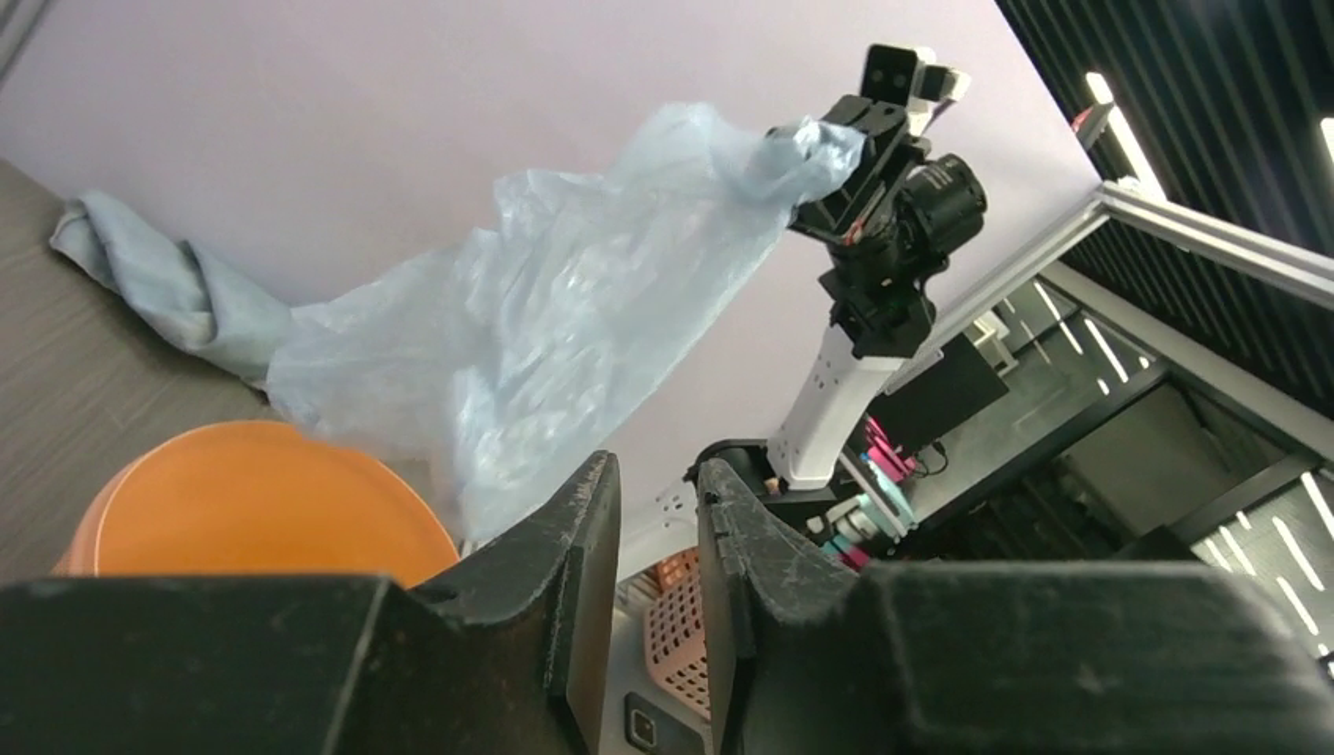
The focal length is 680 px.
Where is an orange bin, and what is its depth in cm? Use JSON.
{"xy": [243, 499], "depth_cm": 48.8}
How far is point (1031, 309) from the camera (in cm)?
550.2
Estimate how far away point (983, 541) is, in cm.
489.7
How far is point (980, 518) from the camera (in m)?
5.03
